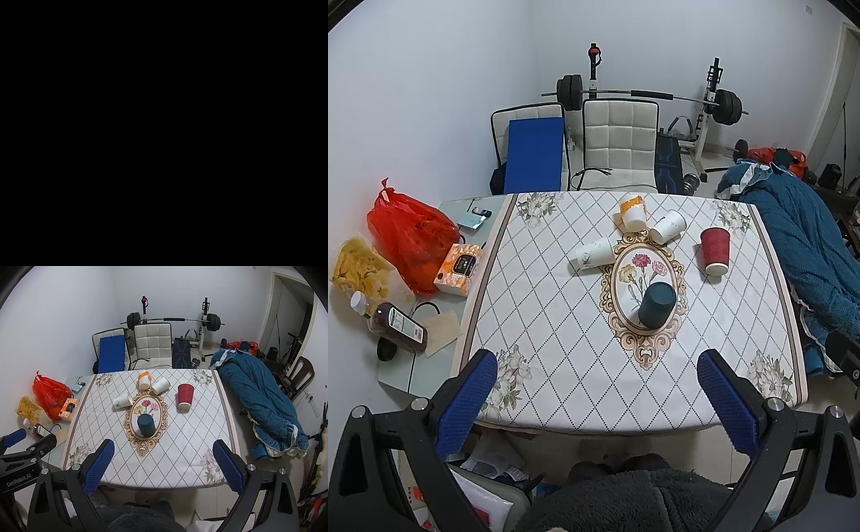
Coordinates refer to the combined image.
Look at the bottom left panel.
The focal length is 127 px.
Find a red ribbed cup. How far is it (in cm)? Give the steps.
Position in the image: (185, 396)
Opposite edges: (184, 410), (186, 383)
Span in pixels = √((186 - 184)² + (410 - 383)²) = 27 px
True span ≈ 14.4 cm
Distance = focal length × true span / span in pixels = 127 × 14.4 / 27 = 67.7 cm
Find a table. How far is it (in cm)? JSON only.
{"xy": [184, 430], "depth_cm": 60.5}
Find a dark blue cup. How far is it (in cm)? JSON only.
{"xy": [146, 425], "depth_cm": 52.1}
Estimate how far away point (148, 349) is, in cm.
120.9
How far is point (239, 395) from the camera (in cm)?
119.0
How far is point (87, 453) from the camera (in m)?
0.54
